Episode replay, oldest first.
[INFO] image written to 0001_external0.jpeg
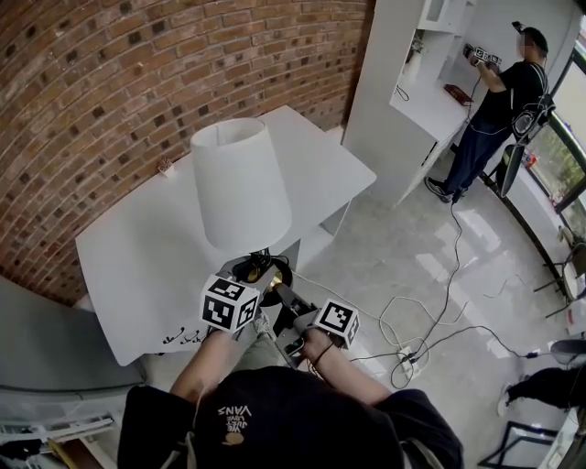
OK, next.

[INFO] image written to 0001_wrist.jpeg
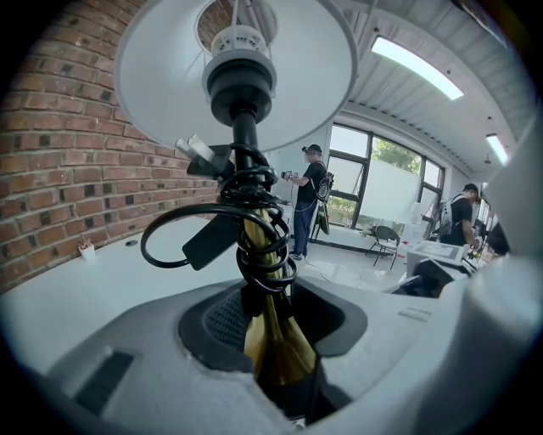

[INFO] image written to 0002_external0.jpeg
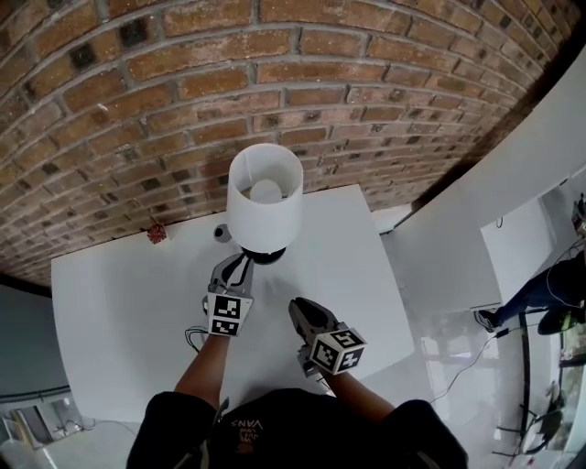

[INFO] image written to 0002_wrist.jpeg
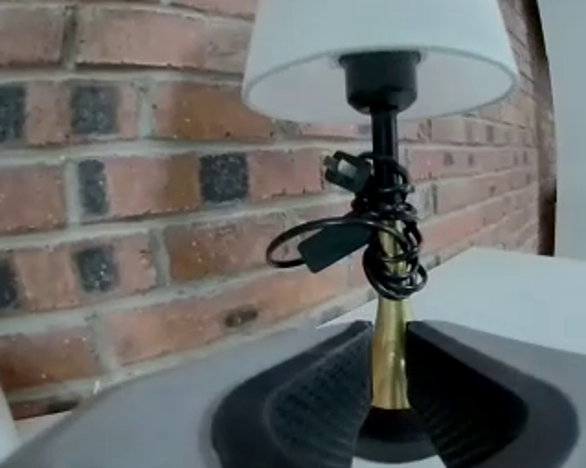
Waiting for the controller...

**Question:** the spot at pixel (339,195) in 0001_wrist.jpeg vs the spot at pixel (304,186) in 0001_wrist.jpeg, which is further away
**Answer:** spot at pixel (339,195) in 0001_wrist.jpeg

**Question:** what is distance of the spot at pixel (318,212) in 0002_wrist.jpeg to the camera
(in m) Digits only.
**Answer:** 0.30

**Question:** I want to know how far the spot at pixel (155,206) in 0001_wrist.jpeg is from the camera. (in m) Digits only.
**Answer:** 0.54

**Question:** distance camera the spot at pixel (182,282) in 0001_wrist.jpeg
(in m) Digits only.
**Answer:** 0.32

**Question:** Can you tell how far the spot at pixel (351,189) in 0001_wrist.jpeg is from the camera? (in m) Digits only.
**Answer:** 2.52

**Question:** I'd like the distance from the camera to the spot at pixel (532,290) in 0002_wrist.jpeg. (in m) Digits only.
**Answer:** 0.27

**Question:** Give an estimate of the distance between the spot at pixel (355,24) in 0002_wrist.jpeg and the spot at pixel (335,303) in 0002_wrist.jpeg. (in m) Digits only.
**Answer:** 0.29

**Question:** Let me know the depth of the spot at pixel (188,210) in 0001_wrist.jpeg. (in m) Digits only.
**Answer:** 0.08

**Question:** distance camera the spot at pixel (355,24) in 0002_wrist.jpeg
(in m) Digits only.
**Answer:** 0.09

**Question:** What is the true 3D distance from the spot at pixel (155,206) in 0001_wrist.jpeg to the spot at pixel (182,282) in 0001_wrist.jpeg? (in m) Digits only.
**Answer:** 0.48

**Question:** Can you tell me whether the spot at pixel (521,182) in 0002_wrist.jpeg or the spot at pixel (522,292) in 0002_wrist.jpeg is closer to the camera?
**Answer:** spot at pixel (522,292) in 0002_wrist.jpeg

